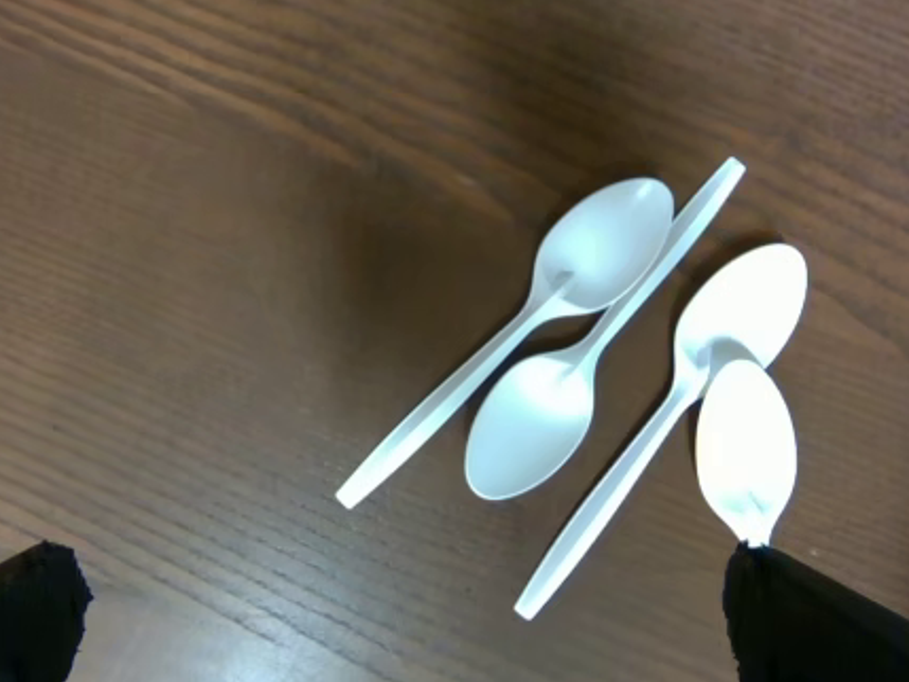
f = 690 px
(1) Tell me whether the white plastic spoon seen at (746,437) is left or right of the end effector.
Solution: That's right.
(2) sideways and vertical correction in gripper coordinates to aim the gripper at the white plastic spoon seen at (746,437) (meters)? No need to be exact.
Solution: Shift 0.13 m right and 0.07 m down.
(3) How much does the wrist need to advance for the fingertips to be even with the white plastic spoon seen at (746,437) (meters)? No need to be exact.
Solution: Roughly 0.14 m ahead of the tips.
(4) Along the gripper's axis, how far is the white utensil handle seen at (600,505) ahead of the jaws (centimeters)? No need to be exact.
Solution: Estimated 13 cm.
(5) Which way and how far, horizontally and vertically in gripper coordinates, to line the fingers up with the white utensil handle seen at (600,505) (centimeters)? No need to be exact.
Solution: Move 8 cm right and 10 cm down.
